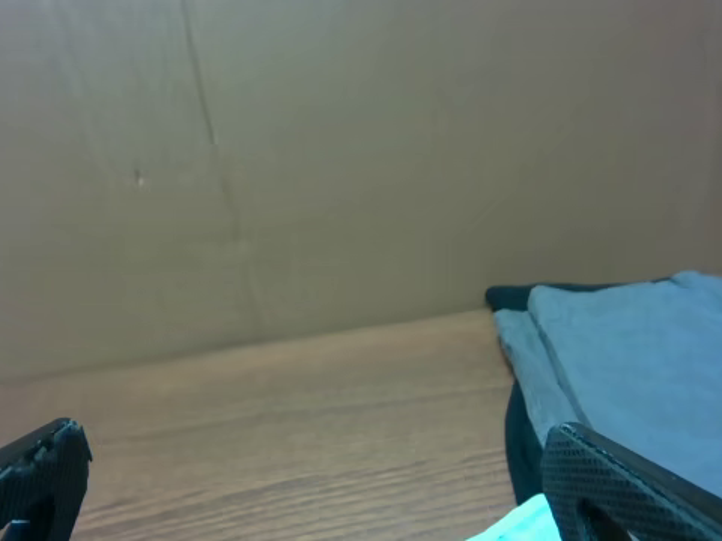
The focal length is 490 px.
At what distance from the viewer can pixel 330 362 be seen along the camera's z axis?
59.1 cm

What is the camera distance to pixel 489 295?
0.648 m

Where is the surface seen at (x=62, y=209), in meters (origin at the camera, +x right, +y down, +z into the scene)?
(-0.374, -0.076, 0.575)

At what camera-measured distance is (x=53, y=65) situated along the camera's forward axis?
51.7 cm

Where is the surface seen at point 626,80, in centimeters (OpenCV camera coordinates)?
(31.0, -22.4, 60.0)

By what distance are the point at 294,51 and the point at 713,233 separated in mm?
592

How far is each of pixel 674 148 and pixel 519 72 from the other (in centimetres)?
22.3

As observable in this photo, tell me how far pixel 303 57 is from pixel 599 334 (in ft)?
1.406

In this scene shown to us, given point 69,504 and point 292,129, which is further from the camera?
point 292,129

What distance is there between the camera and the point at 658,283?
1.860ft

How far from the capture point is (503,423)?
456 millimetres

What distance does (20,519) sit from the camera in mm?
71

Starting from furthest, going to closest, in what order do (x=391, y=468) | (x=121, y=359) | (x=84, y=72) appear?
(x=121, y=359) → (x=84, y=72) → (x=391, y=468)

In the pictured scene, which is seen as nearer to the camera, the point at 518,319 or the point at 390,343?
the point at 518,319

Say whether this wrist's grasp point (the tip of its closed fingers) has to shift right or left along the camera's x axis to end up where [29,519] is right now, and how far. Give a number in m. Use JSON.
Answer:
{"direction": "left", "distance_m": 0.045}

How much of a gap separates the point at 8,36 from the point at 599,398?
69.2cm

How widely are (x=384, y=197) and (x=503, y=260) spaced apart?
0.183 meters

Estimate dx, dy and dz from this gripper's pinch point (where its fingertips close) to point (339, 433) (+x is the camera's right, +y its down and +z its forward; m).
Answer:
(-0.013, 0.123, 0.376)

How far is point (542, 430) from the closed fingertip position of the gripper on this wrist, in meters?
0.345

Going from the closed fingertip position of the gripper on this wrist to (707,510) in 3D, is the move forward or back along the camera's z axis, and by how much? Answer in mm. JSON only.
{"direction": "back", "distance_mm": 30}

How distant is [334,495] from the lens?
0.399 metres

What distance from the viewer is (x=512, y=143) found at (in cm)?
61.3

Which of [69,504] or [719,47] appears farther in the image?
[719,47]

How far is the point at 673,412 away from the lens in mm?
392

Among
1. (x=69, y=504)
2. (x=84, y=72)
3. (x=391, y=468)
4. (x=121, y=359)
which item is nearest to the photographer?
(x=69, y=504)

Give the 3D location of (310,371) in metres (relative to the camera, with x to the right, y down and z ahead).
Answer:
(-0.061, 0.121, 0.578)

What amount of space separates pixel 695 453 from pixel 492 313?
31.5 cm
